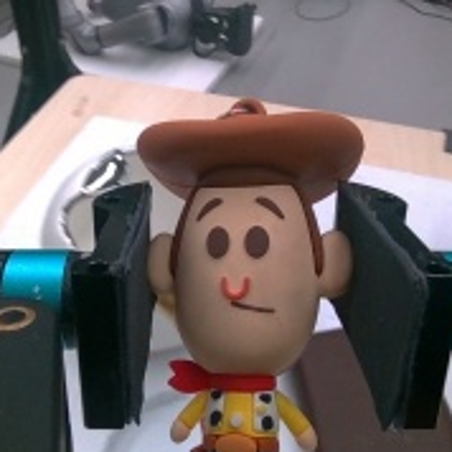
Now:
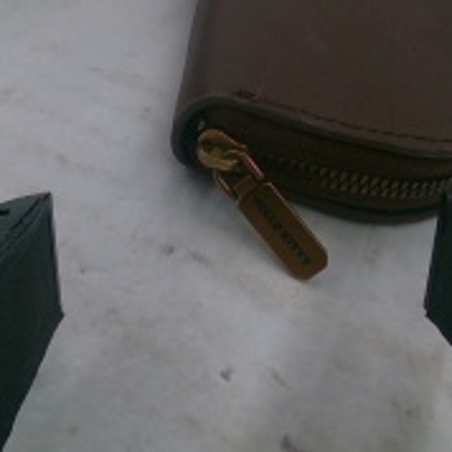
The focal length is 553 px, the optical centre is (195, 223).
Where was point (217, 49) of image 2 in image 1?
out of view
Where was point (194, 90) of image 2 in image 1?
out of view
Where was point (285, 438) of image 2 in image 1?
out of view
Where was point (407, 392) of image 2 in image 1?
out of view
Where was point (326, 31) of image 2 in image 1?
[365, 431]
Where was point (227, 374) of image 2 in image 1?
out of view
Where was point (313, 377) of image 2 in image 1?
out of view
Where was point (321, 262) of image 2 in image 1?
out of view
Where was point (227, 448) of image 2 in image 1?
out of view
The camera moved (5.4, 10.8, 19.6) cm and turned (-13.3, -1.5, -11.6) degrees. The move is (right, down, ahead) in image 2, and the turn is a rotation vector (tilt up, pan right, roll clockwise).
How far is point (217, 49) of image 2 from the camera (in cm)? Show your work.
In image 1: out of view, so can't triangulate
Depth ≈ 12.7 cm
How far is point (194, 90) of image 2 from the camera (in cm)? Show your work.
In image 1: out of view, so can't triangulate
Depth ≈ 12.2 cm
